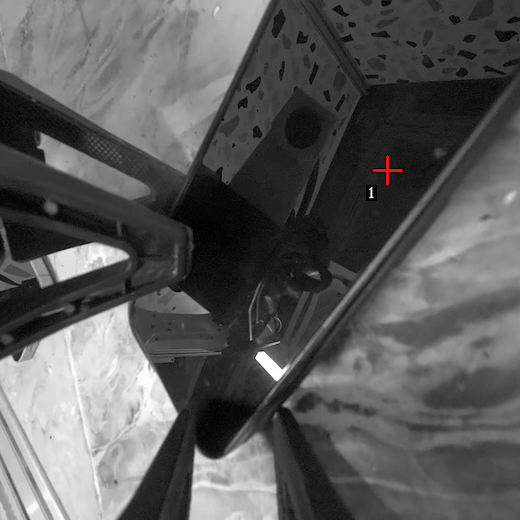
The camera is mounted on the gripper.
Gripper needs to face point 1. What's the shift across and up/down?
4.2 centimeters to the right, 7.2 centimeters up
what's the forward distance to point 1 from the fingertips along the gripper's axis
1.7 centimeters
